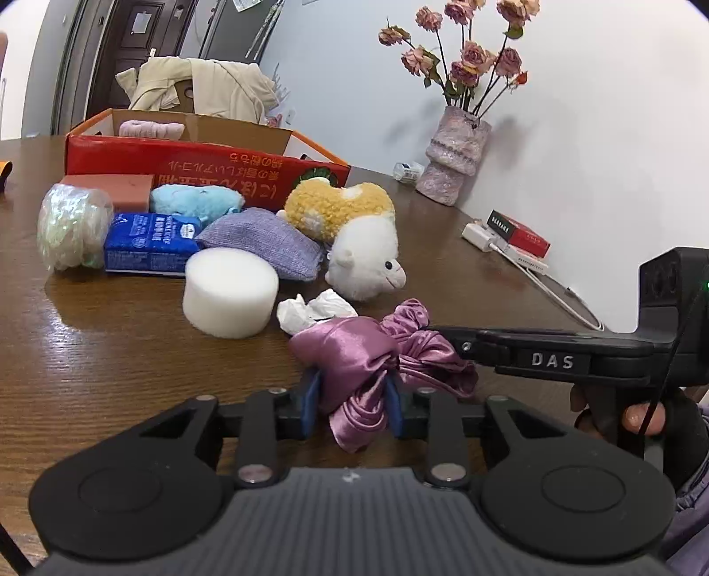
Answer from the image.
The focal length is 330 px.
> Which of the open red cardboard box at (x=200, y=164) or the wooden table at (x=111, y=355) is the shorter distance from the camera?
The wooden table.
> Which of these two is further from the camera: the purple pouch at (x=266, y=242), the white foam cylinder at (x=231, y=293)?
The purple pouch.
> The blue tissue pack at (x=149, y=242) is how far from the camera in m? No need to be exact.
0.20 meters.
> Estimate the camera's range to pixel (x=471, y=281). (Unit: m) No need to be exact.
0.41 meters.
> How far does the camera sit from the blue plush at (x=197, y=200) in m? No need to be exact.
0.25 meters.
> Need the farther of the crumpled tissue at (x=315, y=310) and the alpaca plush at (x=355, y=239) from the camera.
The alpaca plush.
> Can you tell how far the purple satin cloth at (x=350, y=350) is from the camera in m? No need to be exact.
0.14 meters.
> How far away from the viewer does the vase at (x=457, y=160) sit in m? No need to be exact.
0.71 meters.
